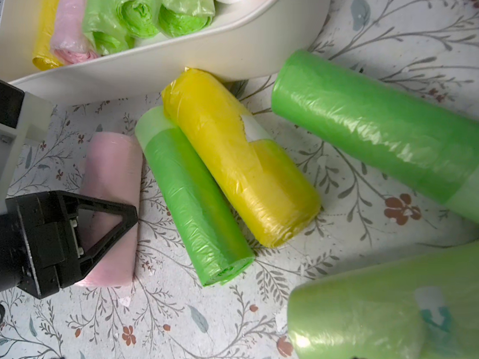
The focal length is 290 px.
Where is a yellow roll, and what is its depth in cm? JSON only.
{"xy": [275, 201], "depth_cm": 17.8}
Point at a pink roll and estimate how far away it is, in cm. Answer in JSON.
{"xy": [113, 163], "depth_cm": 26.7}
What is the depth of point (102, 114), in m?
0.345
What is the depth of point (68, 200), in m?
0.215
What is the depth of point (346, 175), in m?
0.201
